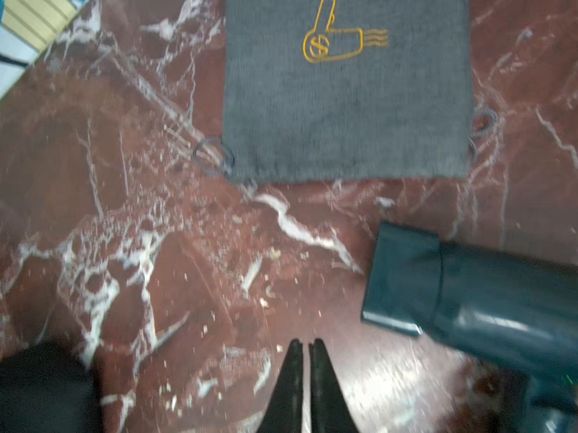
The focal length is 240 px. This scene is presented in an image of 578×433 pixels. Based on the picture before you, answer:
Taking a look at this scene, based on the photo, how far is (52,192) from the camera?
0.296m

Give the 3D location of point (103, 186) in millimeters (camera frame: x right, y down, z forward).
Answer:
(-200, -31, 277)

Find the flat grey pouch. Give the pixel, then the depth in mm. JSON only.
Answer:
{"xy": [346, 105], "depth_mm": 204}

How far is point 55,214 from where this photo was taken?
11.61 inches

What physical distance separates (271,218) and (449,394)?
19.8 centimetres

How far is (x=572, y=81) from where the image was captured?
0.545 feet

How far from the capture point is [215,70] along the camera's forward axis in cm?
24.4

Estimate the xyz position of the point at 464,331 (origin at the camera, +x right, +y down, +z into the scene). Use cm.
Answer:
(10.1, 6.1, 13.4)

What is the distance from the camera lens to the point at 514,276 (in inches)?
5.18

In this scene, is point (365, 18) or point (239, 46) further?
point (239, 46)

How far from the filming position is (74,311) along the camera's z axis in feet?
0.939

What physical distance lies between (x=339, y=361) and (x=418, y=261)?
0.114 meters

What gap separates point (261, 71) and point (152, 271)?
8.38 inches

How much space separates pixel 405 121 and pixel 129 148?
0.272m

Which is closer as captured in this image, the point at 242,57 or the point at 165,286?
the point at 242,57

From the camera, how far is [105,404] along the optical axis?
0.901 ft

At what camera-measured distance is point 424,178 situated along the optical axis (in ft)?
0.638

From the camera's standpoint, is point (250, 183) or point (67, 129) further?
point (67, 129)
